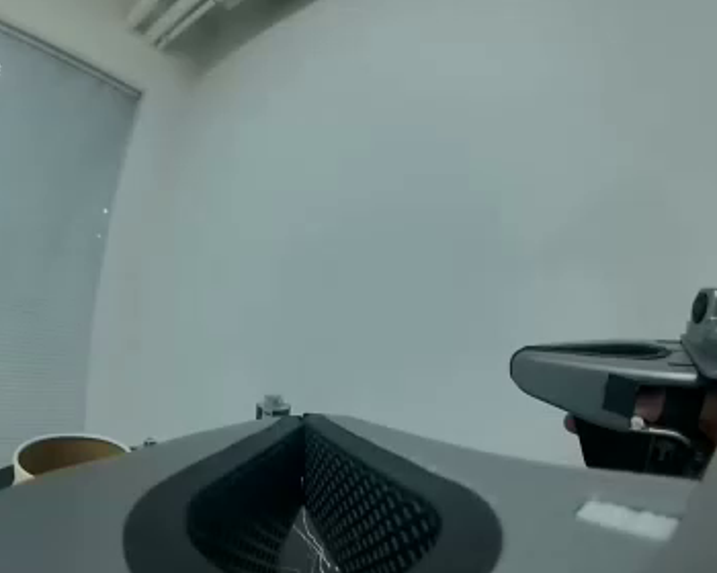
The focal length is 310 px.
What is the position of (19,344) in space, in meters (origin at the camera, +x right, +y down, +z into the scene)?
(-1.432, 0.299, 0.855)

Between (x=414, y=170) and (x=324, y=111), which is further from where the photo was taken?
(x=324, y=111)

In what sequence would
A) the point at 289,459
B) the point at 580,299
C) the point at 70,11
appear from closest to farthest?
1. the point at 289,459
2. the point at 580,299
3. the point at 70,11

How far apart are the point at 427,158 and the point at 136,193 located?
1445mm

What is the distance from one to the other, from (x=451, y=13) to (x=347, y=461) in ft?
4.173

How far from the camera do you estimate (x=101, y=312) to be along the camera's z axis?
1181 mm

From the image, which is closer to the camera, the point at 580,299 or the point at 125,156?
the point at 580,299

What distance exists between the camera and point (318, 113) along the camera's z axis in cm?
101.2

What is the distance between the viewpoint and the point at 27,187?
85.4cm

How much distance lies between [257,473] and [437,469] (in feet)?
0.154

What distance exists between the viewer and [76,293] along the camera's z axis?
109.4cm

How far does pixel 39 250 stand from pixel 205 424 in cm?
108.2

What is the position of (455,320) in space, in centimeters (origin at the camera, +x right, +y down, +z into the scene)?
(23.3, 8.2, 74.2)

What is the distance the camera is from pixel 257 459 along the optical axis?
0.252 ft

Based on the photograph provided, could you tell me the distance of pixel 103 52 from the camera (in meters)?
1.035

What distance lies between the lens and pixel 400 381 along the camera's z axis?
0.776m

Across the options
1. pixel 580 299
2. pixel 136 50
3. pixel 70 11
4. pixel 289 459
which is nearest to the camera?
pixel 289 459

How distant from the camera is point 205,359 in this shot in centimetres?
107.2

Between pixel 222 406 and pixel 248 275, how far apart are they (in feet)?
1.581

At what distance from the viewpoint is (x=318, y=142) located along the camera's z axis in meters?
0.996

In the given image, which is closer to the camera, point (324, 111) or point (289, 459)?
point (289, 459)

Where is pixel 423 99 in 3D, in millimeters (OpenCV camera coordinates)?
(212, -562, 848)

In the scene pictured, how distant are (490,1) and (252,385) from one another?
1510 mm
